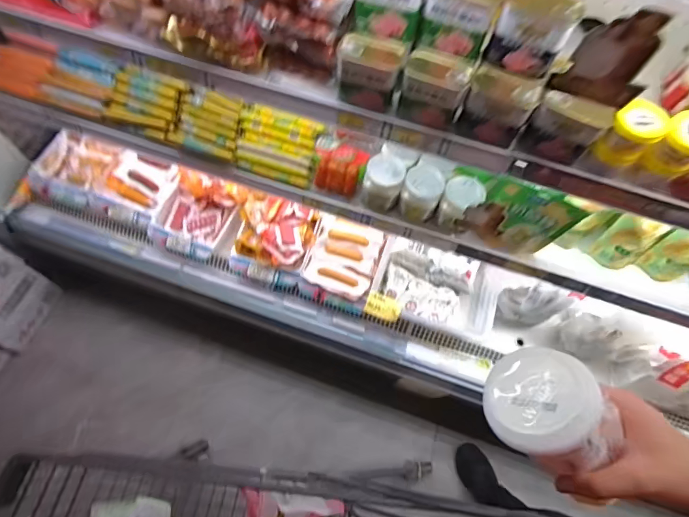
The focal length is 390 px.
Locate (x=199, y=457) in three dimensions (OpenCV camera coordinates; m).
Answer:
(-0.426, 0.585, 1.131)

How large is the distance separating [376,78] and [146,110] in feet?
2.109

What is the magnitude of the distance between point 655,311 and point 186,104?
3.945 feet

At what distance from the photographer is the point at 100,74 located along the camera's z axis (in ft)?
3.252

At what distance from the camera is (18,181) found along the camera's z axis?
3.886 feet

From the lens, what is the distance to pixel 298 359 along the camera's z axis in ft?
4.483

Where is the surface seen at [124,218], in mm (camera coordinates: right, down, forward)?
(-645, -118, 1133)

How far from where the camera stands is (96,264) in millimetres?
1287

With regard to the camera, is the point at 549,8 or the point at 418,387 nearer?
the point at 549,8

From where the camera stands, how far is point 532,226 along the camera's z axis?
78.8 cm

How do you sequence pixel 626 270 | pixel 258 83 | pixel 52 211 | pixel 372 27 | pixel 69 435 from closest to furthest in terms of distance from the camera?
pixel 372 27
pixel 258 83
pixel 626 270
pixel 69 435
pixel 52 211

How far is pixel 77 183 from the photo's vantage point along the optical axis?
4.013 feet

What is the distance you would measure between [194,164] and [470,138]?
678mm

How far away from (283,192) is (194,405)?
862 mm

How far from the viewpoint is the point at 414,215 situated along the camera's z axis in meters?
0.889

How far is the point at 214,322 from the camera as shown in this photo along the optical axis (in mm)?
1360

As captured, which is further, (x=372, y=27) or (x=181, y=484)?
(x=181, y=484)

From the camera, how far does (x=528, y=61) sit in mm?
538

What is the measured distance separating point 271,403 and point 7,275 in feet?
2.904

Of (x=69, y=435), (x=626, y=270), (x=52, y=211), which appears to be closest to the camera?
(x=626, y=270)

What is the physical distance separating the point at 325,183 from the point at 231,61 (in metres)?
0.328

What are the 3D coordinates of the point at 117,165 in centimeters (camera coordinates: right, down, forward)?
(-70.3, -28.7, 119.1)

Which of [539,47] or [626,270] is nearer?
[539,47]
